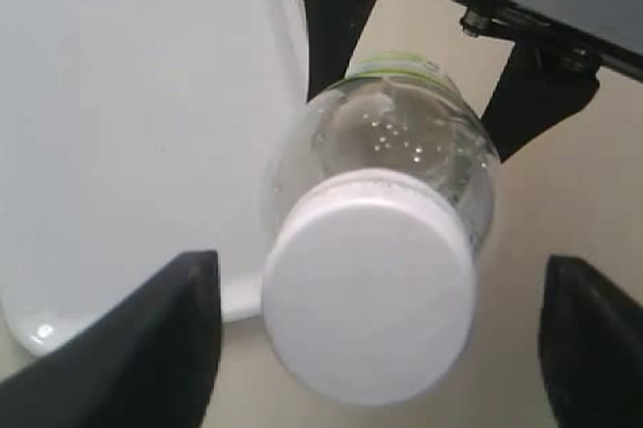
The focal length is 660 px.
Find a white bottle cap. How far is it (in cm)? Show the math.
Location: (370, 278)
Edges: (369, 169), (369, 404)
Apparent size = 404 - 169 = 235 px
Physical size ≈ 4.2 cm
Depth = focal length * physical size / apparent size = 660 * 4.2 / 235 = 11.8 cm
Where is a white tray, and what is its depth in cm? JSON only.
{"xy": [129, 67], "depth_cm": 36.5}
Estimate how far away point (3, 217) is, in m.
0.373
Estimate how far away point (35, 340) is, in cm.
37.1
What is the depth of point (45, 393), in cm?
7.3
